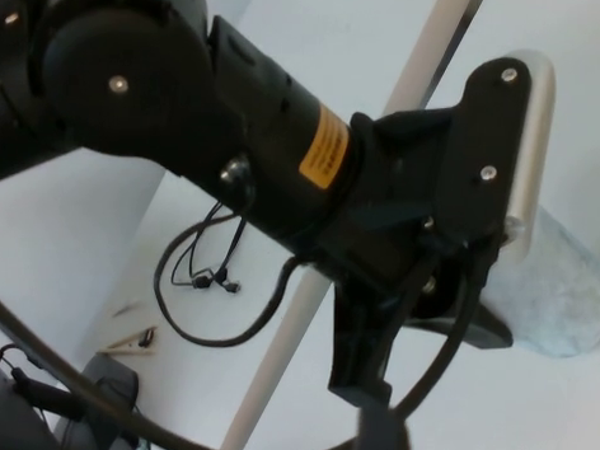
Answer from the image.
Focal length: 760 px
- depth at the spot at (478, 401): 38.4 cm
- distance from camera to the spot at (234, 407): 55.5 cm
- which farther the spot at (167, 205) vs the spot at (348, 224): The spot at (167, 205)
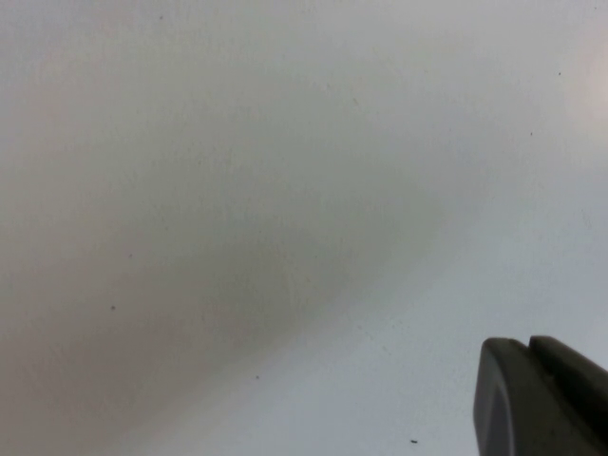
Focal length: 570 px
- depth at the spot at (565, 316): 18.2 cm
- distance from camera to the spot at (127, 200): 13.7 cm
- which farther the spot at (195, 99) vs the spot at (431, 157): The spot at (431, 157)
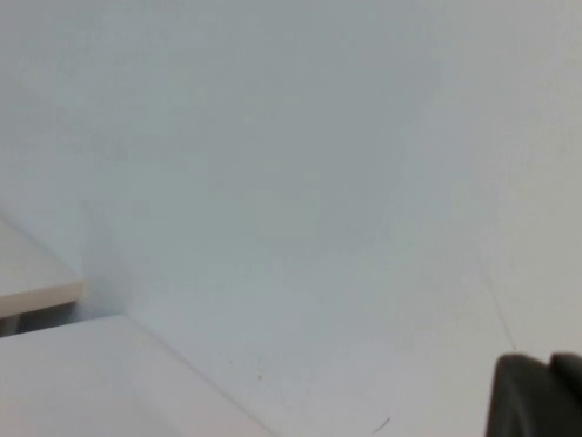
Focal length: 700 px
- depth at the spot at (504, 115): 51.6 cm
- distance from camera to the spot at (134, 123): 70.8 cm
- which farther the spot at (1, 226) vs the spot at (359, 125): The spot at (1, 226)
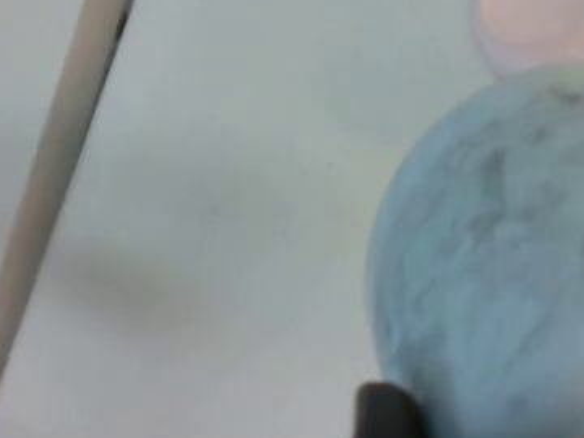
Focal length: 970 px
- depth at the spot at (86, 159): 51.9 cm
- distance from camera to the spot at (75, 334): 48.4 cm
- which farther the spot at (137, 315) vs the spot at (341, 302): The spot at (137, 315)
